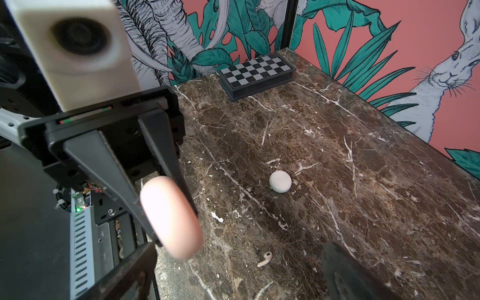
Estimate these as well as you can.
The case lies at roughly 9.0 centimetres from the camera.
Tip to tip, the case measures about 4.8 centimetres.
